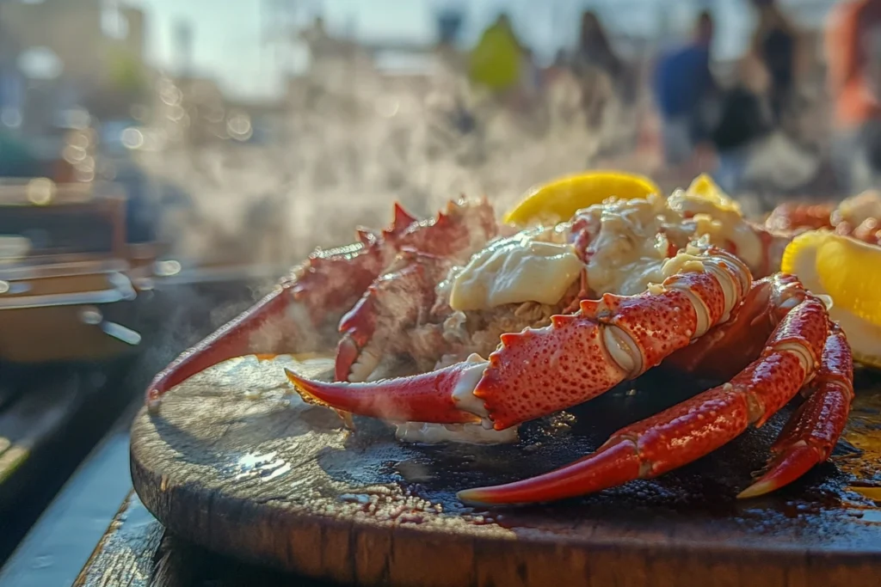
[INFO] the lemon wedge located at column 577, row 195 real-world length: 2.8 in
